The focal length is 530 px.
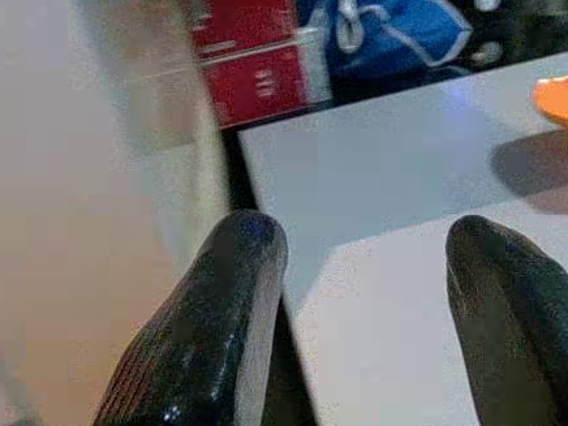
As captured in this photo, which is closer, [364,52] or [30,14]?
[30,14]

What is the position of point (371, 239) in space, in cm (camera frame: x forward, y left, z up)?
(43.4, -7.2, -2.1)

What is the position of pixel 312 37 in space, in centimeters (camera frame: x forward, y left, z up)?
(80.3, -4.3, 26.9)

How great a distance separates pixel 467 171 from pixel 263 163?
25.1 centimetres

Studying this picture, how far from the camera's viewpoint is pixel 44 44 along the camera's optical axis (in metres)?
0.19

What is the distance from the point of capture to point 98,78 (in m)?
0.20

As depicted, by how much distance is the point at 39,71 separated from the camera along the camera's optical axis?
0.650 feet

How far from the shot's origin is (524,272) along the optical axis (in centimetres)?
7.2

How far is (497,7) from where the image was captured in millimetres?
1054

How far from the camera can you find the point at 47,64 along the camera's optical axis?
0.20 m

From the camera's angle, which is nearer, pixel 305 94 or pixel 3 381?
pixel 3 381

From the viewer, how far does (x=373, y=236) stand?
1.435ft

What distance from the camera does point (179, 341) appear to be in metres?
0.07

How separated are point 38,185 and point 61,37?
0.196 feet

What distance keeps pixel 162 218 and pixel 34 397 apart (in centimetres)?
11.0

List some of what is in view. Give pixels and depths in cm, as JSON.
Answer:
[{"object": "blue bag", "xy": [384, 4], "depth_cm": 85.6}]

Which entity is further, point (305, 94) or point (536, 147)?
point (305, 94)

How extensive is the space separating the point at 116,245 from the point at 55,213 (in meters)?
0.03
